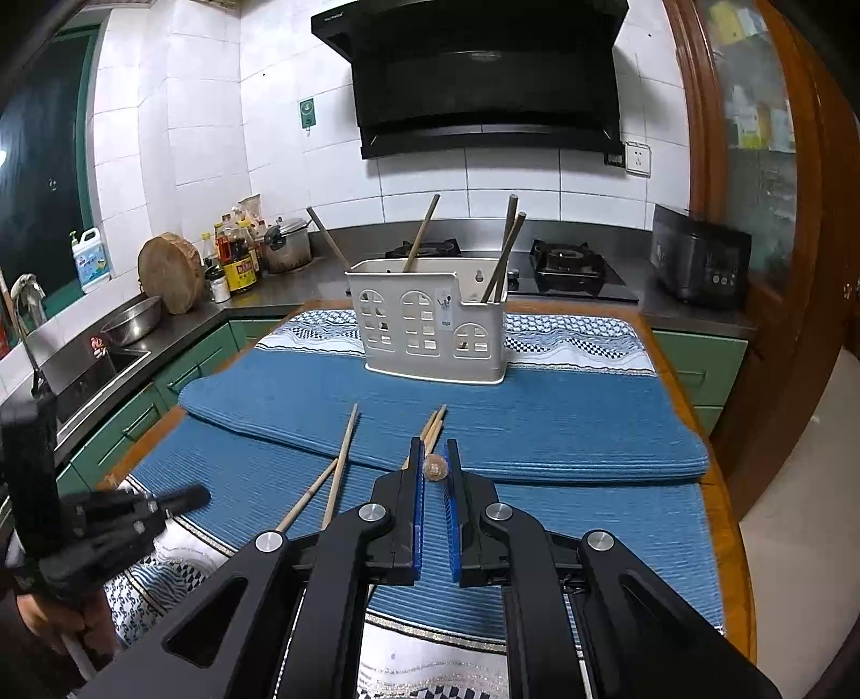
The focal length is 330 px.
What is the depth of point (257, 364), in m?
0.509
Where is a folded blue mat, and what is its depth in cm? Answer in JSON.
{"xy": [565, 430], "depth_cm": 31.8}
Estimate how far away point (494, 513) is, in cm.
7.8
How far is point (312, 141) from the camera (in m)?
1.047
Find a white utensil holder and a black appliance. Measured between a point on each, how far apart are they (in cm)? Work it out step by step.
White utensil holder: at (428, 323), depth ≈ 38.3 cm
Black appliance: at (699, 258), depth ≈ 56.2 cm
Difference across the image ≈ 67.9 cm
Depth difference = 56.2 - 38.3 = 17.9 cm
Straight-line distance = √(difference across the image² + depth difference²) = √(67.9² + 17.9²) = 70.2 cm
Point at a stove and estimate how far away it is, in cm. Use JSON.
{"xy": [570, 264], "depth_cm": 83.0}
